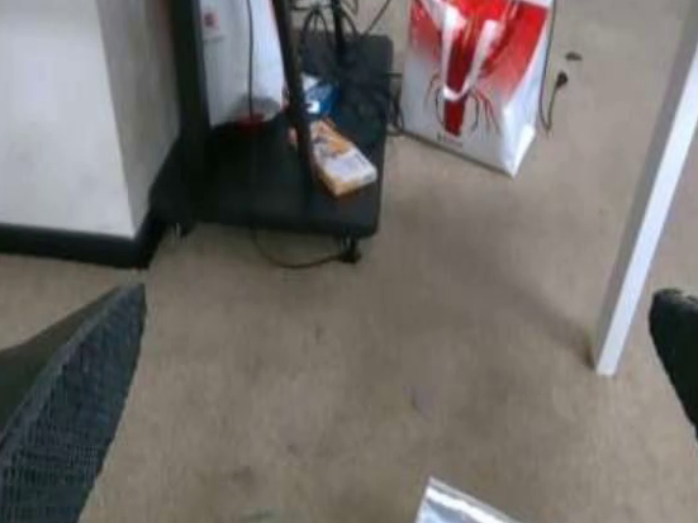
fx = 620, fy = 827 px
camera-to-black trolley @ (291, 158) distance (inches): 47
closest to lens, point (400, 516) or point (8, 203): point (400, 516)
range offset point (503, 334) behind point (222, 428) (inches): 6
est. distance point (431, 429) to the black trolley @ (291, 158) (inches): 20
